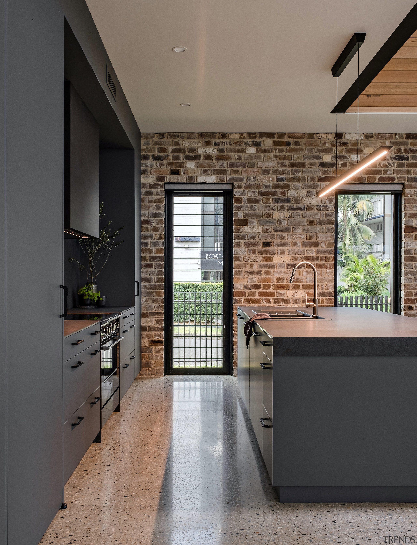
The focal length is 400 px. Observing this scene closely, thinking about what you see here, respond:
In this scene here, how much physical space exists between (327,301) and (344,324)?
236cm

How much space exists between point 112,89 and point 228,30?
39.8 inches

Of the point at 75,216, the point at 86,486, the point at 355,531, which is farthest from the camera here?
the point at 75,216

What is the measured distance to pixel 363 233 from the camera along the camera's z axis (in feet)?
15.7

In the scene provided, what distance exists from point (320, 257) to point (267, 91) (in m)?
1.98

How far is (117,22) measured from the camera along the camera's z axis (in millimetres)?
2555

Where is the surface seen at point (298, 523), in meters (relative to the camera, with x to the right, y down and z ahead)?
(0.42, 1.16, 1.84)

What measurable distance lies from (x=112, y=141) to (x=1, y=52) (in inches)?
104

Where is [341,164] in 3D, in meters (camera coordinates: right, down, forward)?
(1.56, -1.26, 4.64)

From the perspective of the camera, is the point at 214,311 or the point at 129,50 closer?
the point at 129,50

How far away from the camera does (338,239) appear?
187 inches

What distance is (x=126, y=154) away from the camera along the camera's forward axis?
13.8ft

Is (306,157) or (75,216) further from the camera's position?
(306,157)

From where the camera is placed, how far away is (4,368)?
1355mm

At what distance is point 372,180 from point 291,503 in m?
3.77

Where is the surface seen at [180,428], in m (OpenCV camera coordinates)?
(-0.21, 1.18, 3.02)

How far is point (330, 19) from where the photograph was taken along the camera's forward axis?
2520 mm

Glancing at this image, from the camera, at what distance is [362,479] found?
193cm

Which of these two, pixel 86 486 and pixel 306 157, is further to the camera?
pixel 306 157

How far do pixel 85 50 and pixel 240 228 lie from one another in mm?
2626

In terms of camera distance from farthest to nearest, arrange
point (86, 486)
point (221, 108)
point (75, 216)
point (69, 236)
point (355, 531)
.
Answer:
1. point (221, 108)
2. point (69, 236)
3. point (75, 216)
4. point (86, 486)
5. point (355, 531)

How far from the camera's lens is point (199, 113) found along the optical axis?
4043 mm

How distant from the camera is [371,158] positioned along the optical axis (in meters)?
2.58
